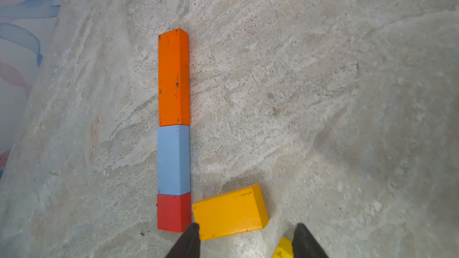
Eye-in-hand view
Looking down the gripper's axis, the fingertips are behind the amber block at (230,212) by 4.8 cm.
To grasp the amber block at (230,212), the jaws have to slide left.
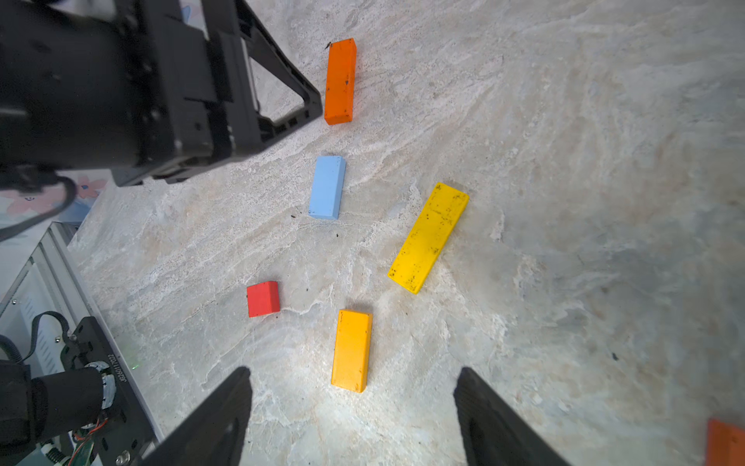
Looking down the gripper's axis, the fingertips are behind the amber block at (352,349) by 9.8 cm.
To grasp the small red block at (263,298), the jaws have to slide left.
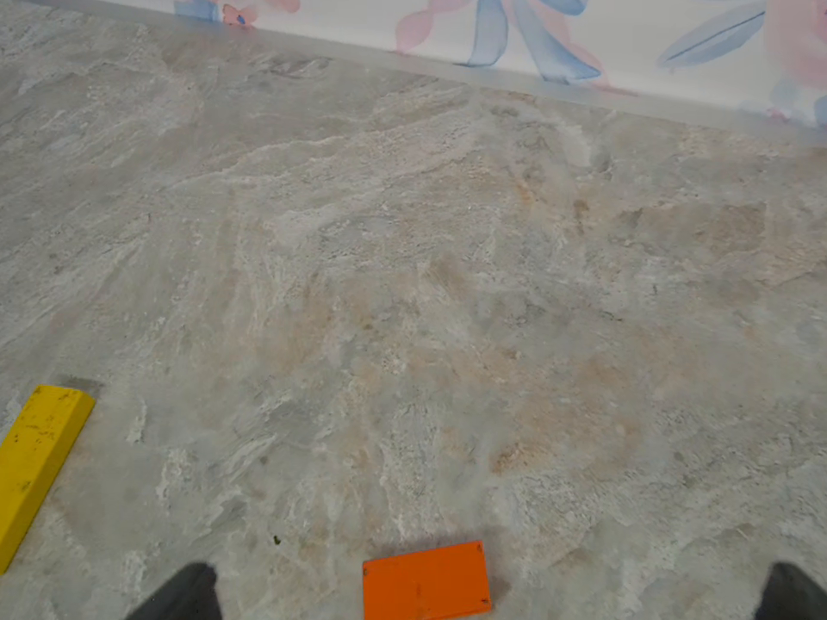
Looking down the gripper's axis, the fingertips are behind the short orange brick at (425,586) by 12.3 cm.
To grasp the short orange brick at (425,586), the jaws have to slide left.
